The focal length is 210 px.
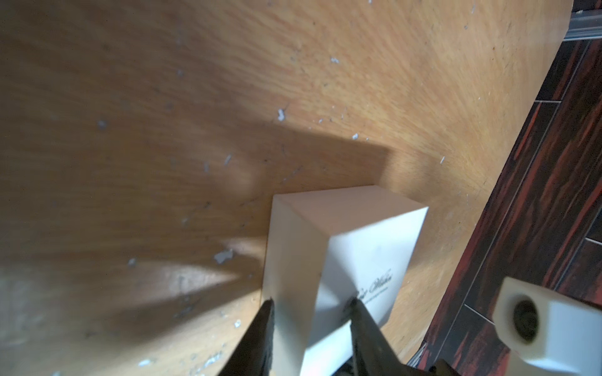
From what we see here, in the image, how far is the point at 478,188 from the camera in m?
0.352

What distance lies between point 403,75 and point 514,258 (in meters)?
0.540

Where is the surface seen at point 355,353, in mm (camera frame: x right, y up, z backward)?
(22, -66, -89)

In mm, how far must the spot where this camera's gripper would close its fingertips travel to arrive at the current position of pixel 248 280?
28

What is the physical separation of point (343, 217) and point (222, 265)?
0.172ft

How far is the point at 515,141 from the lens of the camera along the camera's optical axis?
450 mm

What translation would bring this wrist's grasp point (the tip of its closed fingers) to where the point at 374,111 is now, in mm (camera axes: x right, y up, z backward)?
(38, 90, -19)

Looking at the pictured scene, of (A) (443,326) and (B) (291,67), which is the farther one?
(A) (443,326)

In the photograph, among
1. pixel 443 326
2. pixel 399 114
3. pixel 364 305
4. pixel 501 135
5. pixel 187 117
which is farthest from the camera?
pixel 443 326

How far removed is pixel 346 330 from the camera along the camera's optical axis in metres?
0.095

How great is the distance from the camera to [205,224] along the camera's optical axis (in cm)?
7.6

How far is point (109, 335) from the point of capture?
0.068 metres

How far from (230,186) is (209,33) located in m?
0.044

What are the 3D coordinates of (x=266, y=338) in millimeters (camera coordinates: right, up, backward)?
(-13, -49, -73)

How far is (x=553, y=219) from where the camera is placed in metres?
0.408

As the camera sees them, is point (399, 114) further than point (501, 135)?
No

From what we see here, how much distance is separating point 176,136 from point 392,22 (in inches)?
4.22

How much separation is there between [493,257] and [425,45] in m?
0.534

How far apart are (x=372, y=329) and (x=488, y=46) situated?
0.239m

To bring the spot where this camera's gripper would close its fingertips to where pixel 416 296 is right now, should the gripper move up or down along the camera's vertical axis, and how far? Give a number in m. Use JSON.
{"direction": "down", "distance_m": 0.107}

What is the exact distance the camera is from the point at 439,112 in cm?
16.5

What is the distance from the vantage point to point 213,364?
10.2cm

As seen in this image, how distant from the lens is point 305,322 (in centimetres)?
7.8

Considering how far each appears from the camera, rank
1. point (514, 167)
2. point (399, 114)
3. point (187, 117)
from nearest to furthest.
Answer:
point (187, 117), point (399, 114), point (514, 167)

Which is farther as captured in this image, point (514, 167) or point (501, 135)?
point (514, 167)

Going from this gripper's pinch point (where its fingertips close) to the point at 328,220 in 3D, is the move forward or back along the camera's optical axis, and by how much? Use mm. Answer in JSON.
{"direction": "back", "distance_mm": 18}

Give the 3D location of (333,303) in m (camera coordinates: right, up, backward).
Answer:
(0.011, -0.041, -0.080)
